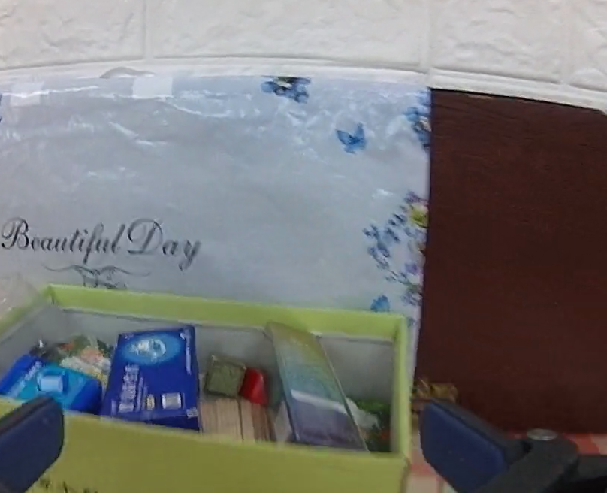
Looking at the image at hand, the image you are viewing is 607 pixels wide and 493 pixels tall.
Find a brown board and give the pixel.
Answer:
(562, 259)

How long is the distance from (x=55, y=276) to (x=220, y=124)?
18.2 cm

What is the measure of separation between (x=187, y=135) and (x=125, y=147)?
0.05 meters

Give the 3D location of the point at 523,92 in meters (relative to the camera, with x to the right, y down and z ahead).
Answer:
(0.154, -0.106, 0.357)

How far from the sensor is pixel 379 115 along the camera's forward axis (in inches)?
13.79

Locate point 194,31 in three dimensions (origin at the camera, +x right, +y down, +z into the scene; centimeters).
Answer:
(-7.5, -15.4, 37.3)

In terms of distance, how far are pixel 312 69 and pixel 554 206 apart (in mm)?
189

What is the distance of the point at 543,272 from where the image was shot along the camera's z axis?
36.3cm

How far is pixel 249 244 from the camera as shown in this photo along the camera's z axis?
38.2 cm

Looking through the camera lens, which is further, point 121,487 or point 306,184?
point 306,184

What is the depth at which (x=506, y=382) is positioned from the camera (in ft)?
1.27

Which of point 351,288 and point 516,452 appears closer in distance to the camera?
point 516,452

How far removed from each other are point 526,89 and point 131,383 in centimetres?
32.3

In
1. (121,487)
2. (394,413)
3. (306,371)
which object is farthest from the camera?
(306,371)

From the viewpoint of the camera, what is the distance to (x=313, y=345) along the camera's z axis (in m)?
0.36

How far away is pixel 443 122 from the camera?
34.8 centimetres

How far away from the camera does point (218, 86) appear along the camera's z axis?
1.184 ft

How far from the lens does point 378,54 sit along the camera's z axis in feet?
1.19

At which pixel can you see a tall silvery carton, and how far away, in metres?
(310, 387), 0.301 metres
